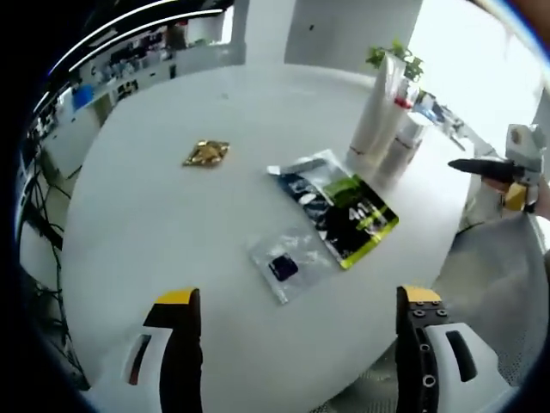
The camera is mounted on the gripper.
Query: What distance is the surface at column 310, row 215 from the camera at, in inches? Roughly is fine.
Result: 8 in
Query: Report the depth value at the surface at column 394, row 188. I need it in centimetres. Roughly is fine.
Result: 27 cm
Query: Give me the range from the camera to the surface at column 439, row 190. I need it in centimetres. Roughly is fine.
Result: 29 cm
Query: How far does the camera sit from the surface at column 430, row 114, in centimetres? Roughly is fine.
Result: 62 cm
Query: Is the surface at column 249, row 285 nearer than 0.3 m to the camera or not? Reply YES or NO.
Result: YES
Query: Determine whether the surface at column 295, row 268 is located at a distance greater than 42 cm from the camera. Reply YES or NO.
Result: NO
